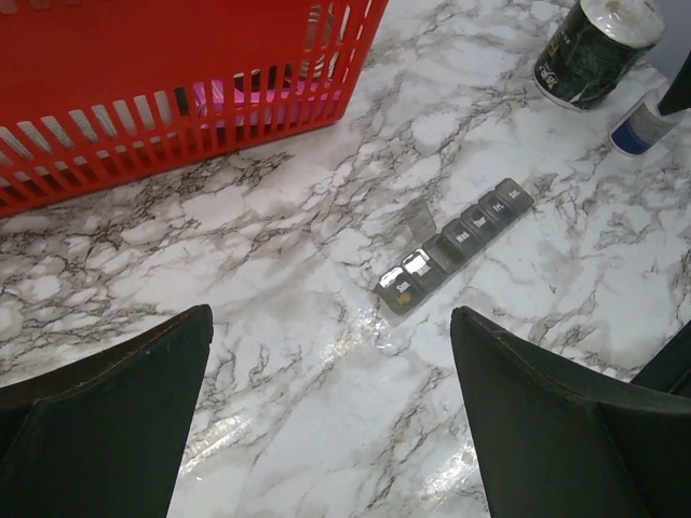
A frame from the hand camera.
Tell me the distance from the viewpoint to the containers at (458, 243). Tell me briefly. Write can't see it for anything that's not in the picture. Relative to the camera, the containers at (458, 243) sits at a depth of 40.5 cm.
